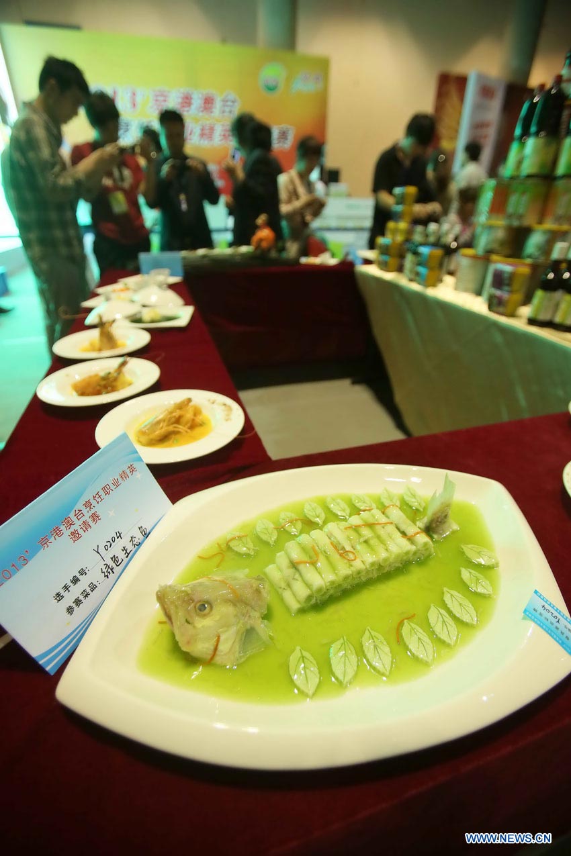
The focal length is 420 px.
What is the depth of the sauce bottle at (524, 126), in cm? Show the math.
Endpoints: (540, 84), (507, 179)
Real span ≈ 39.7 cm
Span in pixels = √((540 − 507)² + (179 − 84)²) = 101 px
Distance = focal length × real span ÷ span in pixels = 420 × 39.7 ÷ 101 = 165.1 cm
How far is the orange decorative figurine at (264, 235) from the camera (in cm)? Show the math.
Endpoints: (265, 214), (255, 251)
Real span ≈ 24.8 cm
Span in pixels = √((265 − 255)² + (251 − 214)²) = 38 px
Distance = focal length × real span ÷ span in pixels = 420 × 24.8 ÷ 38 = 274.1 cm
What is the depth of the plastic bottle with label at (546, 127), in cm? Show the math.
Endpoints: (557, 76), (538, 177)
Real span ≈ 38.3 cm
Span in pixels = √((557 − 538)² + (177 − 76)²) = 103 px
Distance = focal length × real span ÷ span in pixels = 420 × 38.3 ÷ 103 = 156.2 cm
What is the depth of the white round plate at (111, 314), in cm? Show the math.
Endpoints: (85, 318), (139, 309)
Real span ≈ 21.9 cm
Span in pixels = √((139 − 85)² + (318 − 309)²) = 55 px
Distance = focal length × real span ÷ span in pixels = 420 × 21.9 ÷ 55 = 167.2 cm
